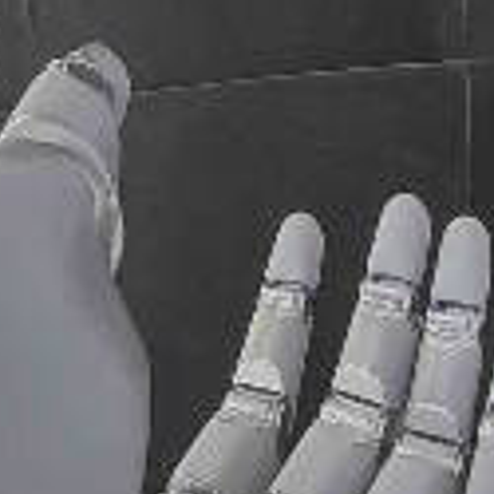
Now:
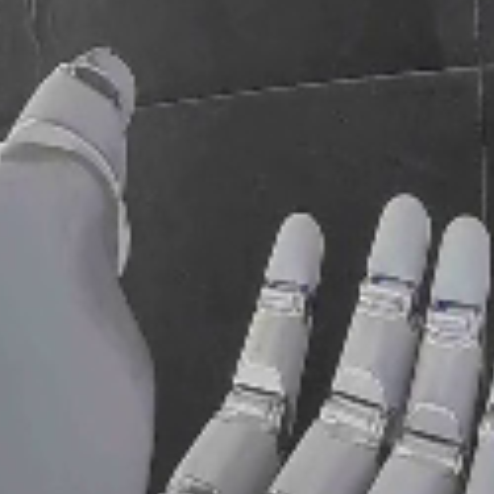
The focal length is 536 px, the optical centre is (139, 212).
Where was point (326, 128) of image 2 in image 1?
[317, 117]
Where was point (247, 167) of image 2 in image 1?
[238, 154]
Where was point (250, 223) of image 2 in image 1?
[248, 217]
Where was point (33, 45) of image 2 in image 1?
[26, 29]
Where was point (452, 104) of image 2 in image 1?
[442, 97]
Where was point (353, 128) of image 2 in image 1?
[344, 118]
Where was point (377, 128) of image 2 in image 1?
[367, 118]
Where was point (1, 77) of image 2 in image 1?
out of view
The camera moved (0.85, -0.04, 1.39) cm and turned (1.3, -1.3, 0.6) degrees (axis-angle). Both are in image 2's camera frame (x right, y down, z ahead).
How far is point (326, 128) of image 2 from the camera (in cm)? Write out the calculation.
In image 1: (317, 117)
Lens distortion: too large to triangulate
Estimated depth: about 72.5 cm
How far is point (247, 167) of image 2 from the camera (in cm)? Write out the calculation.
In image 1: (238, 154)
Lens distortion: too large to triangulate
Estimated depth: about 79.7 cm
